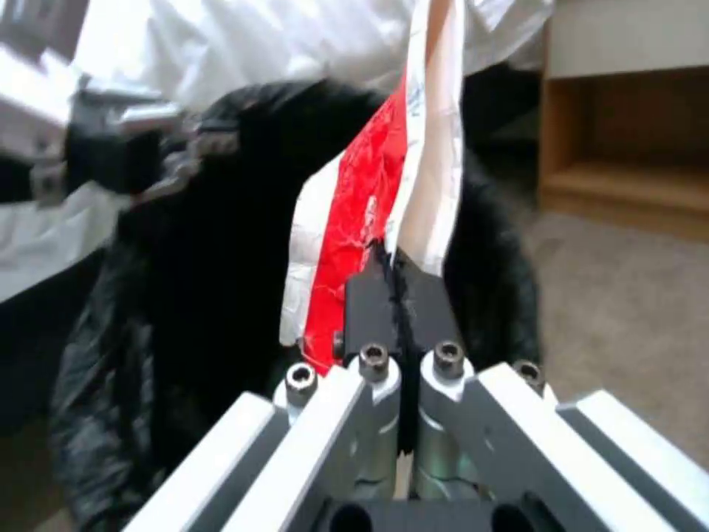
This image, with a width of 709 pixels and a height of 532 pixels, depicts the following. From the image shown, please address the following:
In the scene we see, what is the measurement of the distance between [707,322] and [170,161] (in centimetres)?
81.9

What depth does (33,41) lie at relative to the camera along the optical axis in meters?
0.180

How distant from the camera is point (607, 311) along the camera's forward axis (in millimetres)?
674

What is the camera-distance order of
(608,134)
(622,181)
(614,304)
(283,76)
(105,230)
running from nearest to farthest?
(105,230) < (283,76) < (614,304) < (622,181) < (608,134)

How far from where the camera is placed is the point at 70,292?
435 mm

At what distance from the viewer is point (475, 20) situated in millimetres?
719

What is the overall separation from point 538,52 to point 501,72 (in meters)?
0.092

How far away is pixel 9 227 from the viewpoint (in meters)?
0.369

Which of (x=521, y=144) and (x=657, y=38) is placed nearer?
(x=657, y=38)

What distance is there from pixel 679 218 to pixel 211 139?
983 millimetres

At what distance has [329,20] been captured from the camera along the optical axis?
55.0cm

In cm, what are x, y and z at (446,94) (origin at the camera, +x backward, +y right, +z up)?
(-13.7, 3.5, 5.0)

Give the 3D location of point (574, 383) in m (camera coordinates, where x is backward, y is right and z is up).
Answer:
(-0.569, 0.351, -0.139)

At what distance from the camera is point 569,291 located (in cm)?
74.0

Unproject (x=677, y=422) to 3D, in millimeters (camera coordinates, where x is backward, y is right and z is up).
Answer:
(-489, 441, -159)

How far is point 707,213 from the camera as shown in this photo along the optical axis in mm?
751

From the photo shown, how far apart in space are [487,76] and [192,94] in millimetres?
756

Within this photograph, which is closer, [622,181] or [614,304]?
[614,304]

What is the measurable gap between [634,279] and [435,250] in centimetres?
79.8

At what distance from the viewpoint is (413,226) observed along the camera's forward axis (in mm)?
137

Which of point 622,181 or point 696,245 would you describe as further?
point 622,181

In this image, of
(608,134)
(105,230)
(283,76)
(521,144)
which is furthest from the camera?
(521,144)

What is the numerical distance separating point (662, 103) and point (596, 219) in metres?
0.333
